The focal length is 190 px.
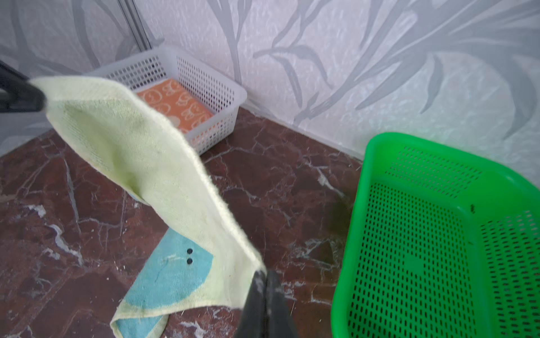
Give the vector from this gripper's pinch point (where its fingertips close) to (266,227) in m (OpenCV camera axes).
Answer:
(0.007, 0.052, 0.269)

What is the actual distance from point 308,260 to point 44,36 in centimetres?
80.9

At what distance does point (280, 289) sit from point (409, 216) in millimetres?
406

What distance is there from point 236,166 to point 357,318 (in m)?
0.336

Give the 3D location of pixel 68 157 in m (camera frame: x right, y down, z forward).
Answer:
(-0.463, -0.029, 0.454)

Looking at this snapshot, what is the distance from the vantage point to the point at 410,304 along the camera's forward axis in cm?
29.0

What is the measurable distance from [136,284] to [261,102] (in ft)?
1.596

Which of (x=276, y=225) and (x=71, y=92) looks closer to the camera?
(x=71, y=92)

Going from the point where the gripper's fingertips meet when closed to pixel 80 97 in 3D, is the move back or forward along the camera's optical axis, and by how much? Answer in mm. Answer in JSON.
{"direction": "forward", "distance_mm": 50}

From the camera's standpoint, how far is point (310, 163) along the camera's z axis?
45.1 centimetres

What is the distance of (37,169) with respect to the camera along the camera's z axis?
0.433 metres

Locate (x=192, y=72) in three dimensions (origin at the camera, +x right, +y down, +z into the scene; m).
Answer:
(-0.196, -0.254, 0.529)

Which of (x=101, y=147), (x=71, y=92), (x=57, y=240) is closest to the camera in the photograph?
(x=71, y=92)

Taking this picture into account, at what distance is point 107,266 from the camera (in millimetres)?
322

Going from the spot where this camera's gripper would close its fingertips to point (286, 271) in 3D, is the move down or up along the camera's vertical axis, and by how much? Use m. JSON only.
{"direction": "down", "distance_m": 0.110}

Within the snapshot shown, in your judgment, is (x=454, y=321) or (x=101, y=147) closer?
(x=101, y=147)

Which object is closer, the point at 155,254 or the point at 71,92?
the point at 71,92

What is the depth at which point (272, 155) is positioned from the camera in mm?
463

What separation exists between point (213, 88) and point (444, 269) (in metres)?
0.588

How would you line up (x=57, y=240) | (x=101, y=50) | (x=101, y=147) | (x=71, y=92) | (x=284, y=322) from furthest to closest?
(x=101, y=50) → (x=57, y=240) → (x=101, y=147) → (x=71, y=92) → (x=284, y=322)

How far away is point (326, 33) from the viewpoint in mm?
368

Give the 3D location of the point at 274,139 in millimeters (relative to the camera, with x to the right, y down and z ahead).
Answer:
(30, -74, 494)

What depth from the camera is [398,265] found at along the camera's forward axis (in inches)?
12.63

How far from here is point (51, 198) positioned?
0.392 meters

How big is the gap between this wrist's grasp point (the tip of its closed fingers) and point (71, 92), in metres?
0.184

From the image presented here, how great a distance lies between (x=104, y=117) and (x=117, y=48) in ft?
2.213

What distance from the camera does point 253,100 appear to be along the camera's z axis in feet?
1.897
